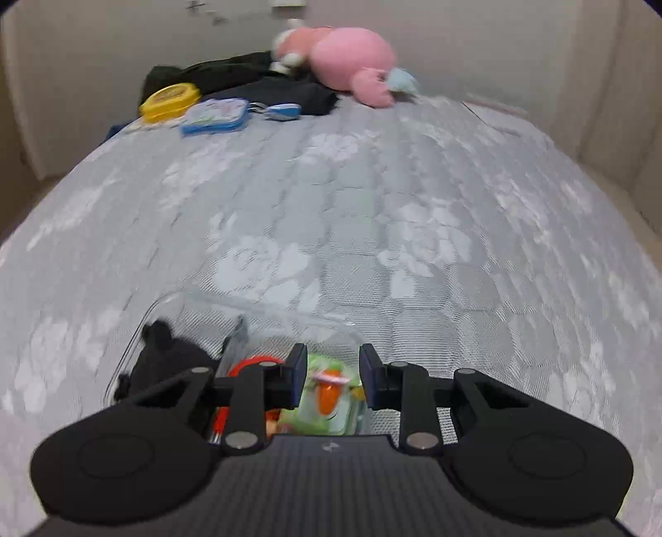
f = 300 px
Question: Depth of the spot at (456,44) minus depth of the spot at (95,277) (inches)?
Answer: 21.1 inches

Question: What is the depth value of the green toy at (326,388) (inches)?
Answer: 8.2 inches

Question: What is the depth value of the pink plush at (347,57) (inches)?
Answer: 28.2 inches

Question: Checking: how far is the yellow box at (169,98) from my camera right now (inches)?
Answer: 24.8 inches

